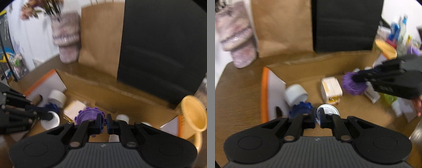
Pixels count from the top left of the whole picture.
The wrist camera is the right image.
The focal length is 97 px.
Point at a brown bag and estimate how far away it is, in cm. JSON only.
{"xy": [282, 26], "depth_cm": 25.7}
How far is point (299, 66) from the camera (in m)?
0.21
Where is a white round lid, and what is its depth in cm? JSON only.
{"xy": [329, 110], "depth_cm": 16.2}
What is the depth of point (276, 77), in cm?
19.6
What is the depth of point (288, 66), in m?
0.20
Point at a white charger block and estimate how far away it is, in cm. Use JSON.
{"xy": [331, 90], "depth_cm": 18.4}
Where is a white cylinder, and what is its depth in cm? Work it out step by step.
Pixel: (296, 93)
Opposite edges: (285, 98), (305, 90)
Apparent span = sqrt((305 - 285)**2 + (98 - 90)**2) = 22 px
Real span ~ 4.2 cm
Depth = focal length * real span / apparent span = 97 * 4.2 / 22 = 18.5 cm
